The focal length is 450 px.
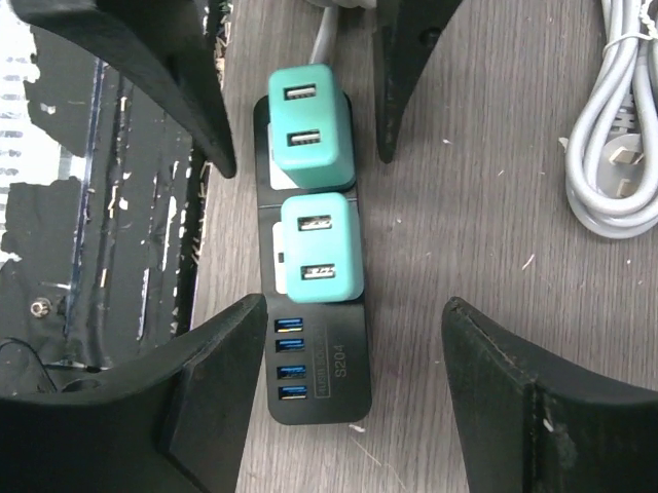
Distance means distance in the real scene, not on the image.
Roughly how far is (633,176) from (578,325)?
77 mm

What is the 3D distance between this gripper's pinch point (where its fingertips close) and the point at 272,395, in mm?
83

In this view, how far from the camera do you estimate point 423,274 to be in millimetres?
230

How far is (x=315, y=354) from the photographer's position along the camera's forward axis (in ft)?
0.672

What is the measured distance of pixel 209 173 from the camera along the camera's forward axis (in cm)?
25.4

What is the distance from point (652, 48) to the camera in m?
0.195

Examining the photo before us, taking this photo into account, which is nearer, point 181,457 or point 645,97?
point 181,457

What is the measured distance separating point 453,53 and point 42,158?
238 millimetres

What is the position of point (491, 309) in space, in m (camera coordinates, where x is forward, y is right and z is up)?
(0.224, 0.084, -0.033)

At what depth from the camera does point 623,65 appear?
193mm

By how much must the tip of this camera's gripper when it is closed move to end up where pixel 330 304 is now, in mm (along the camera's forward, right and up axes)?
(57, -6, -7)

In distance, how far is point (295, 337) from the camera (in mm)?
207

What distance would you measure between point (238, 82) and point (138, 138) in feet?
0.212

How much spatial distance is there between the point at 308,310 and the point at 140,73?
0.382 feet

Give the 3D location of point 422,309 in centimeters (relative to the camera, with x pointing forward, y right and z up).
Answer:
(22.9, 4.9, -3.3)

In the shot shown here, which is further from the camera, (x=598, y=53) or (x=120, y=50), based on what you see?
(x=598, y=53)

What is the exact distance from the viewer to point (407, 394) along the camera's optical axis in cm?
22.7

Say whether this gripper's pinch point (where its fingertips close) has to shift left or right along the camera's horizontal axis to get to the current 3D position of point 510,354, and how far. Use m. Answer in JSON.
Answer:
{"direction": "right", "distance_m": 0.031}

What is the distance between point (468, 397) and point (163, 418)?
0.073 metres

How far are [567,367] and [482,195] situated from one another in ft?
0.521

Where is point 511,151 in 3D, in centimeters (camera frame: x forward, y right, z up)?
(22.9, 9.6, 5.0)

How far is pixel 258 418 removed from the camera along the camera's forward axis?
23.7 cm

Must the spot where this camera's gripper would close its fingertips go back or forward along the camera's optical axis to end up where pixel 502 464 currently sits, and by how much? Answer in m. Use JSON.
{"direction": "back", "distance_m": 0.065}

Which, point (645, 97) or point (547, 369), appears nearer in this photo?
point (547, 369)

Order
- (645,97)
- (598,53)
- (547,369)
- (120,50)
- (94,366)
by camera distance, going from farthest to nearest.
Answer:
(94,366)
(598,53)
(645,97)
(120,50)
(547,369)

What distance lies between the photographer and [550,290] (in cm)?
22.0

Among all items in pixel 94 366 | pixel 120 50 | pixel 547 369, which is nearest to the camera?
pixel 547 369
